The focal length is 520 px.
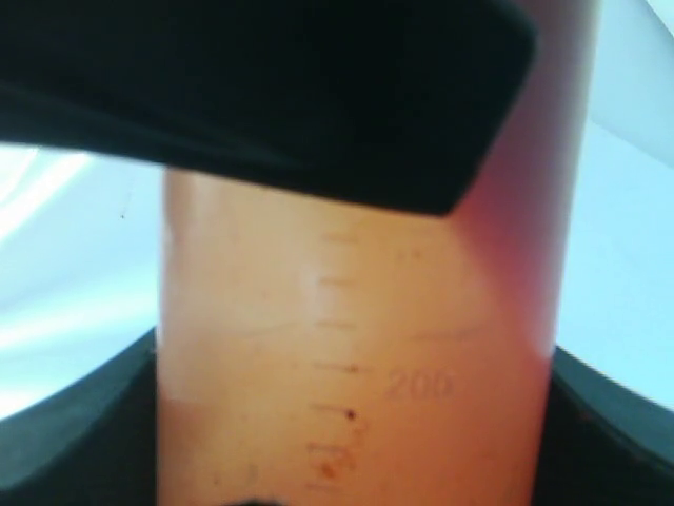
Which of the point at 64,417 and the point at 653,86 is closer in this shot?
the point at 64,417

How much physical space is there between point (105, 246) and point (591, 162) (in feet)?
1.36

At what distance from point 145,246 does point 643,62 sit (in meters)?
0.43

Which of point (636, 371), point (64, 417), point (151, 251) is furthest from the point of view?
point (151, 251)

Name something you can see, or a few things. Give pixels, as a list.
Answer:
- bottle wall [358, 349]

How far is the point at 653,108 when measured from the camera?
384 mm

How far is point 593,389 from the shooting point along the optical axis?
8.6 cm

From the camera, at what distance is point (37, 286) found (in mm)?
485

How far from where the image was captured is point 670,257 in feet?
1.21

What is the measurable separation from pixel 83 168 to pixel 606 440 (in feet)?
1.59

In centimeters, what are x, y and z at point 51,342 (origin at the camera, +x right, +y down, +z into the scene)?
(-26.0, 10.3, 48.0)

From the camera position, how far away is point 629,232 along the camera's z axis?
378mm

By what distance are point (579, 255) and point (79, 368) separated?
1.419 feet

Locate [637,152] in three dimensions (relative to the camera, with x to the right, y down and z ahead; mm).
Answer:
(222, -57, 384)

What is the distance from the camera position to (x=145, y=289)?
0.47m

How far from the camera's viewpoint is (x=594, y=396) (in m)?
0.08

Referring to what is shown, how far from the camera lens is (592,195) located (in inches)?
15.30

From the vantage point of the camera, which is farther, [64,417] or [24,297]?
[24,297]
